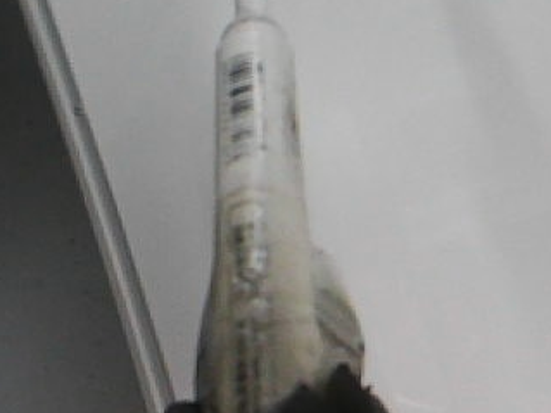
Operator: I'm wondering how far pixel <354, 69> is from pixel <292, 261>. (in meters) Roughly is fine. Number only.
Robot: 0.19
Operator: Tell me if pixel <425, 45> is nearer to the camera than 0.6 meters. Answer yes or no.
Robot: yes
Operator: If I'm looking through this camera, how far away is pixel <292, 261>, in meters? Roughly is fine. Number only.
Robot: 0.13
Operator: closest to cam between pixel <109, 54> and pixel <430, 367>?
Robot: pixel <430, 367>
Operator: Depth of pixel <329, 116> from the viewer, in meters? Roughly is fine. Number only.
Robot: 0.31
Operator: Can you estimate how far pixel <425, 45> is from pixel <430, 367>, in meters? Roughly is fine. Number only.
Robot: 0.11
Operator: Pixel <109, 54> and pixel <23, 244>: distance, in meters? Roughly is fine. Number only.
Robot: 0.72
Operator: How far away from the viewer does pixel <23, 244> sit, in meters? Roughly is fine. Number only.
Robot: 1.05
